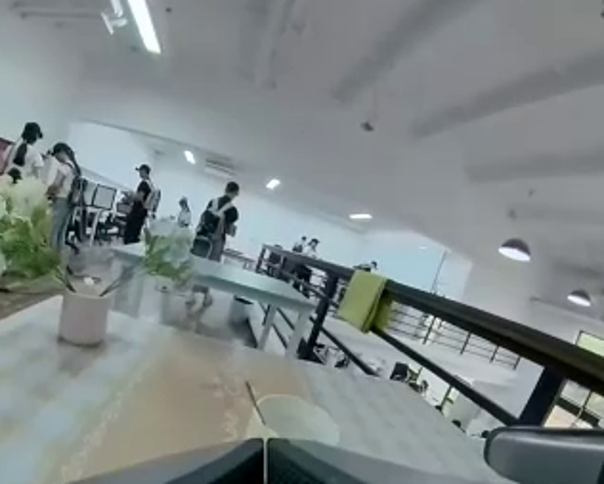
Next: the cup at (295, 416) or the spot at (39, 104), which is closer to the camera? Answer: the cup at (295, 416)
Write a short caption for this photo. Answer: A tilted view across a table in a bright, open room with several people standing in the background.
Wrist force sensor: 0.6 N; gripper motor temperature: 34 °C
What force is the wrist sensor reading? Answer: 0.6 N
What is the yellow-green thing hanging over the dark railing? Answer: A cloth or towel.
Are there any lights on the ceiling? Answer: Yes, there are several.
